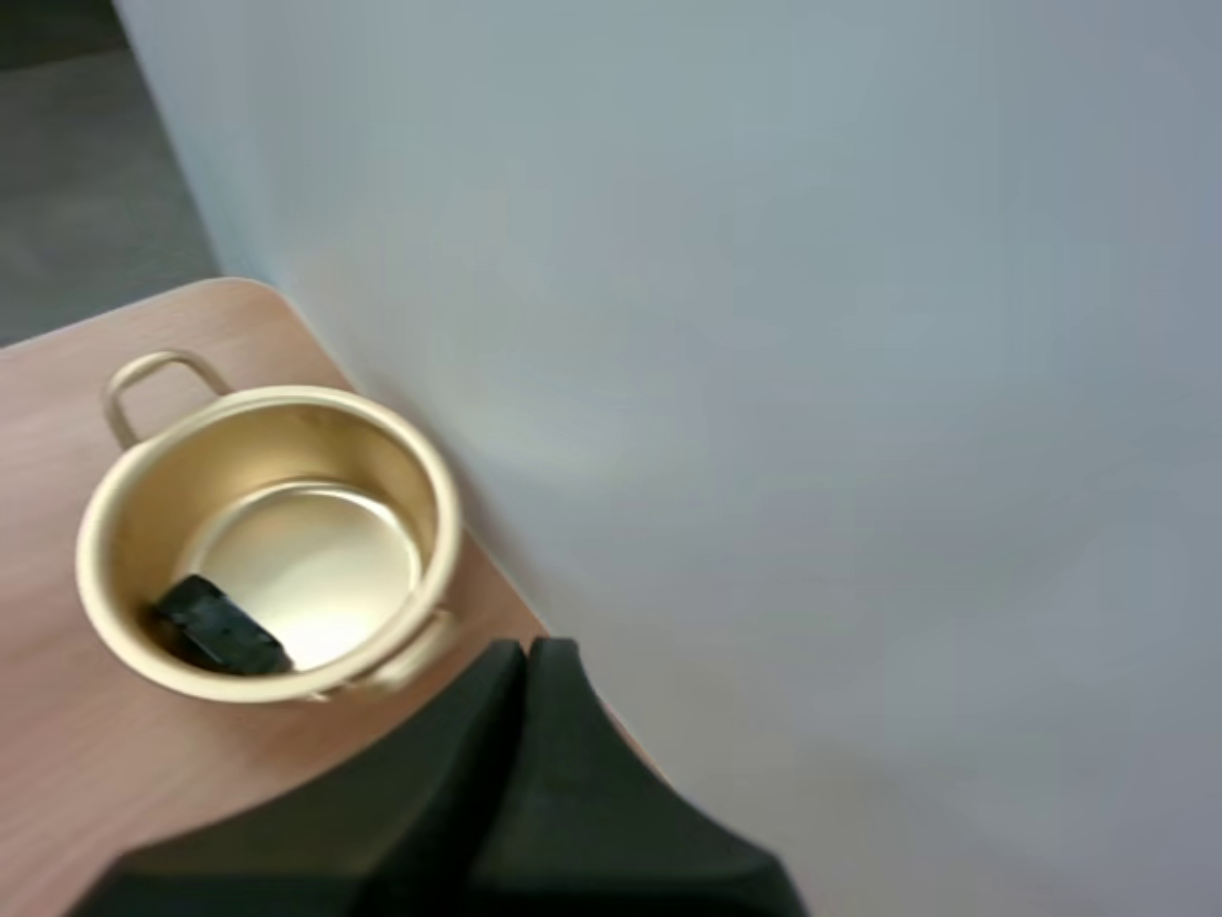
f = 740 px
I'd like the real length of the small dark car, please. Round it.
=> 6 cm.
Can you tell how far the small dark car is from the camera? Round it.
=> About 33 cm from the camera.
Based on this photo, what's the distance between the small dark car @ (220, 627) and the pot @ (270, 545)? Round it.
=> It's about 9 cm.
